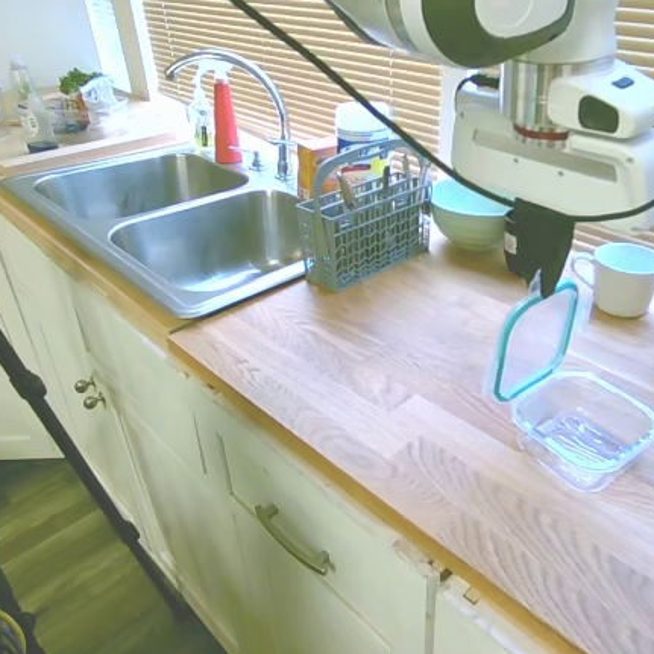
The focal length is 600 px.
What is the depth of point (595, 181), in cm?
46.3
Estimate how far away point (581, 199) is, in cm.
47.9
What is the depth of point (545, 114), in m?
0.443
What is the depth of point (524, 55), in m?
0.442
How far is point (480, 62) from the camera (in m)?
0.385
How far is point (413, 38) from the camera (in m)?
0.388
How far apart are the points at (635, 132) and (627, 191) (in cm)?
5.0
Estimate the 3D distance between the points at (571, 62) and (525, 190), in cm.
12.2
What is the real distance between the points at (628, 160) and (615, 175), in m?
0.021
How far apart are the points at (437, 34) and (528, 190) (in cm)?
18.7
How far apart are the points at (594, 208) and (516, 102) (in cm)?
10.3
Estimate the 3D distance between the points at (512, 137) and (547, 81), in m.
0.081
